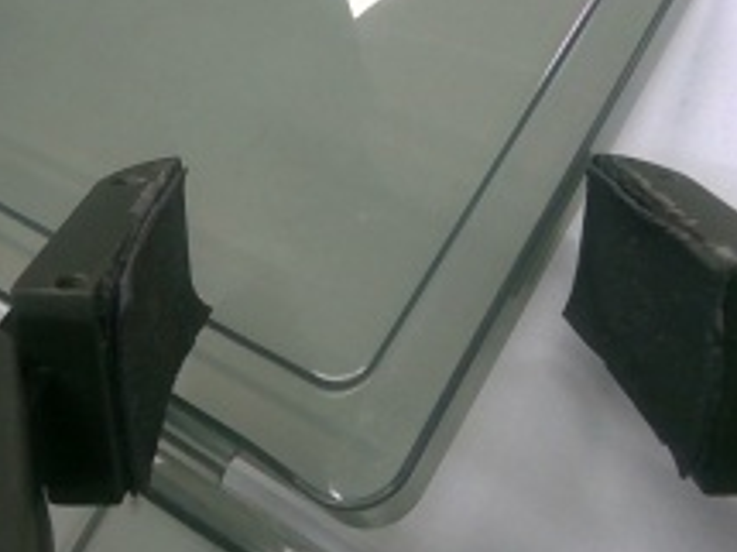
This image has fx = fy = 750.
[request] depth from camera for the spot at pixel 70,474
Roughly is fine.
[reply] In camera coordinates, the spot at pixel 70,474 has a depth of 7 centimetres.
[request] What's the camera's distance to the spot at pixel 207,385? Roughly is fine.
[reply] The scene depth at the spot at pixel 207,385 is 13 centimetres.
[request] When you look at this picture and think about how far things are from the camera, which would you say is nearer, the spot at pixel 560,334 or the spot at pixel 159,108?
[reply] Out of the spot at pixel 560,334 and the spot at pixel 159,108, closest to the camera is the spot at pixel 560,334.
[request] Is the spot at pixel 481,145 out past 20 centimetres from the camera? Reply YES or NO.
[reply] NO
[request] Tell me if the spot at pixel 642,543 is farther away than the spot at pixel 203,368. Reply YES or NO.
[reply] NO
[request] Taking depth into account, what's the distance between the spot at pixel 203,368 and the spot at pixel 642,543? Roughly is fine.
[reply] The direct distance between the spot at pixel 203,368 and the spot at pixel 642,543 works out to 7 centimetres.
[request] In three-dimensional space, how far apart are the spot at pixel 481,145 and the spot at pixel 560,334? Roughly is fine.
[reply] As the crow flies, the spot at pixel 481,145 to the spot at pixel 560,334 is 4 centimetres.
[request] From the spot at pixel 207,385, how far is the spot at pixel 159,108? Roughly is fine.
[reply] The estimated distance from the spot at pixel 159,108 to the spot at pixel 207,385 is 6 centimetres.
